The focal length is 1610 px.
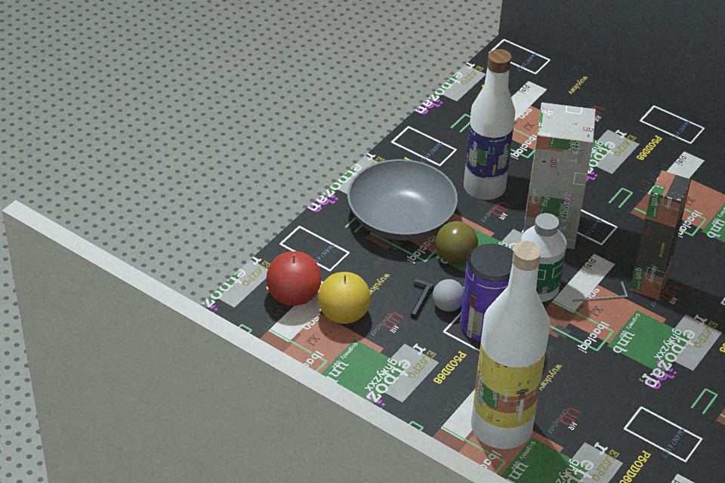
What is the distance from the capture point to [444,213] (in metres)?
2.216

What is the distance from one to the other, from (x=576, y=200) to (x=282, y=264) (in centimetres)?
40.1

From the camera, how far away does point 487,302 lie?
2.012m

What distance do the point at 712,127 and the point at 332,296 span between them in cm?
69.9

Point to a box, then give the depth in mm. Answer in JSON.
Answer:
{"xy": [660, 234], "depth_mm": 2058}

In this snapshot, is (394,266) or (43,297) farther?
(394,266)

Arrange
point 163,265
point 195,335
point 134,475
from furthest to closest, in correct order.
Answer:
point 163,265 > point 134,475 > point 195,335

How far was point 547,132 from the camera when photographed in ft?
6.798

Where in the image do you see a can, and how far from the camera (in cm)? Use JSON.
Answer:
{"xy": [483, 284], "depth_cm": 199.3}

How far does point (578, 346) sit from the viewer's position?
2071 millimetres

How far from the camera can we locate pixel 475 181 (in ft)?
7.367

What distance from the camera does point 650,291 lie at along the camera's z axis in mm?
2129

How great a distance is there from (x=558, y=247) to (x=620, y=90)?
466 millimetres

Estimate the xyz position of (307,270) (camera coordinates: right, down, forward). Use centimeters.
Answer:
(-7.0, 3.7, 206.7)

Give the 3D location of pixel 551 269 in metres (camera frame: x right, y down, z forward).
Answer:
(0.245, 0.037, 2.085)

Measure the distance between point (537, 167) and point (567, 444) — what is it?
1.233 feet

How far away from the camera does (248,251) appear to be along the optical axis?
3.350m

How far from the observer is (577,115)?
2098mm

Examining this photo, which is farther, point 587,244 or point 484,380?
point 587,244
